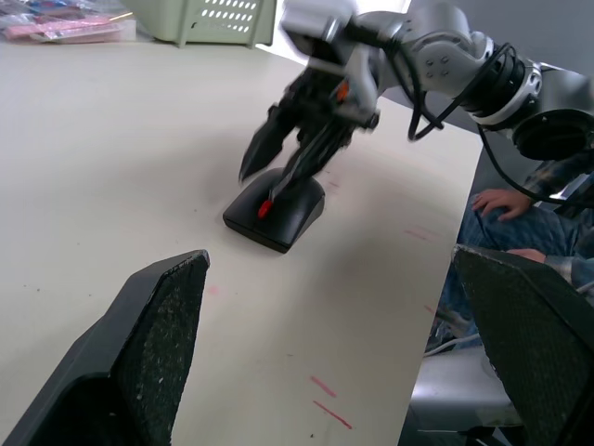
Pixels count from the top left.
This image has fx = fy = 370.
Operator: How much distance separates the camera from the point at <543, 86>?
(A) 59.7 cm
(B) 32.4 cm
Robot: (B)
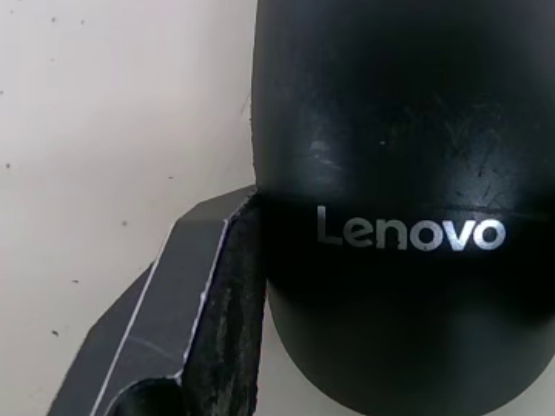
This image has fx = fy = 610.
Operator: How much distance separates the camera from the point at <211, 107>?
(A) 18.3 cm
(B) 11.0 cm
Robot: (B)
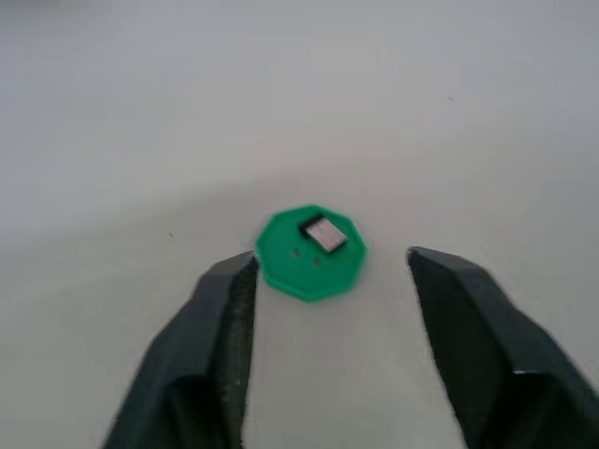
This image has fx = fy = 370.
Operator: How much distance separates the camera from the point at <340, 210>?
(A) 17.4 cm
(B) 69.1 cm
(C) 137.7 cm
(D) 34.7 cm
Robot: (A)
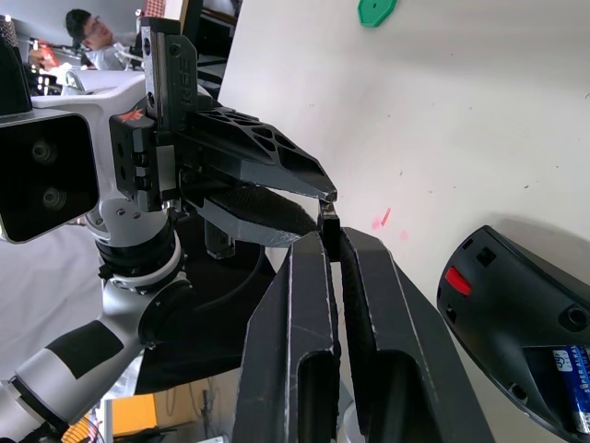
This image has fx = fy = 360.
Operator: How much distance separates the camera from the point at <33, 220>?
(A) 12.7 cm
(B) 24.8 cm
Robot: (A)
